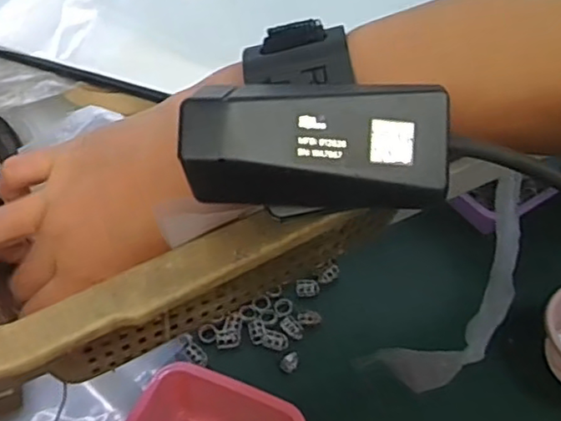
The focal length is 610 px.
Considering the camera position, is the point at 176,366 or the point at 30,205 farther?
the point at 176,366

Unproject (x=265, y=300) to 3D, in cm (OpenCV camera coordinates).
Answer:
(-2.0, 12.5, 85.8)

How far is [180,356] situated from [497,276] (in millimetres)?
542

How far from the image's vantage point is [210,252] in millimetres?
218

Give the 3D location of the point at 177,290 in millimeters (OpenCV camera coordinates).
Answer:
(-35, 27, 210)

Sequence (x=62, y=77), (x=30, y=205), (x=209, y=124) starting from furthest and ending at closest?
1. (x=62, y=77)
2. (x=30, y=205)
3. (x=209, y=124)

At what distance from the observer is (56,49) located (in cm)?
32.0

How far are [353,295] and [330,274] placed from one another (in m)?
0.05

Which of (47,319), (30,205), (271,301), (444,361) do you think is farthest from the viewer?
(271,301)

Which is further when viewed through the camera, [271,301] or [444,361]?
[271,301]

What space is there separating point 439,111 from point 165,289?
0.356ft

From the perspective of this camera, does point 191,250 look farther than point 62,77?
No

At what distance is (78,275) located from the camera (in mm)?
234

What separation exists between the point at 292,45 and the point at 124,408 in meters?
0.66

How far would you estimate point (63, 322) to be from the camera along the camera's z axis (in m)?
0.20

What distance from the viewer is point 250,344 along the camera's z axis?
81.7 cm

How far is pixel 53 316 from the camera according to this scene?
201 millimetres

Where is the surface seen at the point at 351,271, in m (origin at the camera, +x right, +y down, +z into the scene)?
(0.102, 0.087, 0.886)

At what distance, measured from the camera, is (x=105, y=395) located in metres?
0.76

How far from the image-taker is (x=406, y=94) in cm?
15.9

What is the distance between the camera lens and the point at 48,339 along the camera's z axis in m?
0.20

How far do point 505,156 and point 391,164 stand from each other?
3.1cm

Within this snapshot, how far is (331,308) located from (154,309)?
2.291 ft
